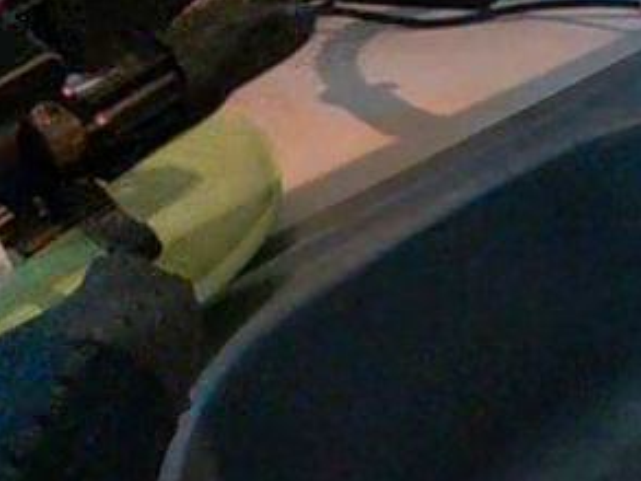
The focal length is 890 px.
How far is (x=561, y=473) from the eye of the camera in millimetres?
400

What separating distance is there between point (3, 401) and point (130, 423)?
13 millimetres

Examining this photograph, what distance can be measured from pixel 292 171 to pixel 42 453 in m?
0.325

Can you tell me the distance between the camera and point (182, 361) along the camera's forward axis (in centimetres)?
9.6

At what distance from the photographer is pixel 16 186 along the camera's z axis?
241 millimetres

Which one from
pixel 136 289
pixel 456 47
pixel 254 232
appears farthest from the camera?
pixel 456 47

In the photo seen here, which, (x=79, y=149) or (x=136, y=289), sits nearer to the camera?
(x=136, y=289)

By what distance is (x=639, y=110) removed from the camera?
39.1 cm

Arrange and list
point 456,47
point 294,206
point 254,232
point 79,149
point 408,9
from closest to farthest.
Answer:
point 79,149, point 254,232, point 294,206, point 456,47, point 408,9

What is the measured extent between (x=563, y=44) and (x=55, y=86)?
1.055ft

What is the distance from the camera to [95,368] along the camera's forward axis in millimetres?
80

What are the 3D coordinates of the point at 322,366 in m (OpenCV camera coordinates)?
(0.001, 0.044, 0.310)

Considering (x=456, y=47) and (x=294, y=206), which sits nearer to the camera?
(x=294, y=206)

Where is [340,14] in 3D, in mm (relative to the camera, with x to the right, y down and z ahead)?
(14, -156, 604)

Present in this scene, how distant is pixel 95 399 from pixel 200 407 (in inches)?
7.38

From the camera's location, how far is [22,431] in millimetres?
72

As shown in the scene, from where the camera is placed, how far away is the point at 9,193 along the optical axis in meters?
0.242

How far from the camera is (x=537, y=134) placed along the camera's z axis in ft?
1.271

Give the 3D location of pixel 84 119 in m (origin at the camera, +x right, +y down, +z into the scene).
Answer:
(-0.062, -0.032, 0.241)

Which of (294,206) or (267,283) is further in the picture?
(294,206)

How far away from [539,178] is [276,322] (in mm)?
140

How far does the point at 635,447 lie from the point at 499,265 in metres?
0.128

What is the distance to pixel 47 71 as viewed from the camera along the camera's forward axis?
9.27 inches
